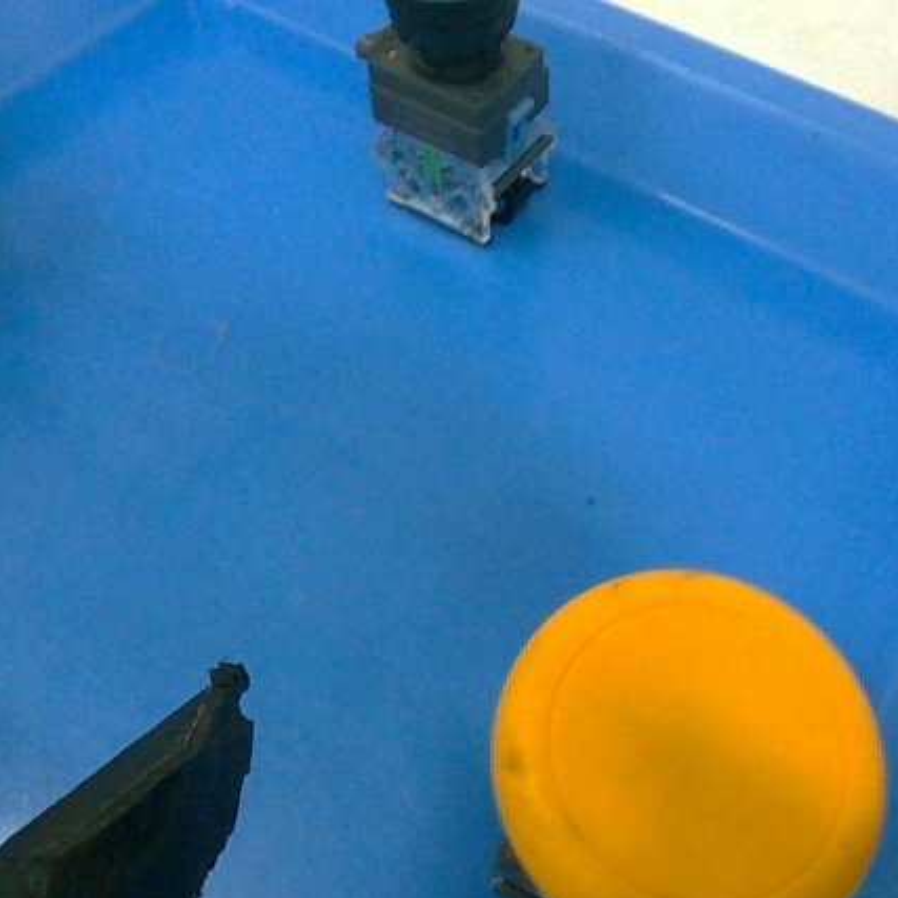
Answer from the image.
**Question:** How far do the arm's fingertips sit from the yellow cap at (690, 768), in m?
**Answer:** 0.026 metres

